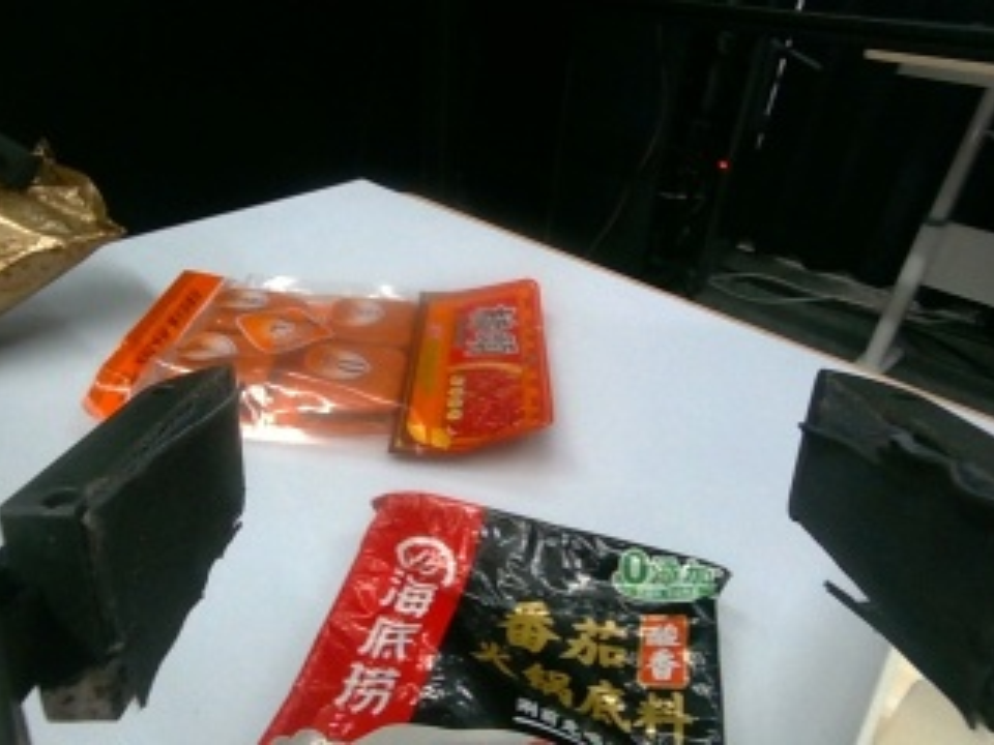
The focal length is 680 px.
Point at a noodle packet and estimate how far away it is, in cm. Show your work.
Pixel: (520, 628)
Endpoints: (327, 619), (715, 619)
Apparent size = 715 - 327 = 388 px
Actual size ≈ 14.6 cm
Depth = focal length × actual size / apparent size = 680 × 14.6 / 388 = 25.6 cm
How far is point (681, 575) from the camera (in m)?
0.268
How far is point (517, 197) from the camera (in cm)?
169.4
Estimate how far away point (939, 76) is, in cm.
101.8
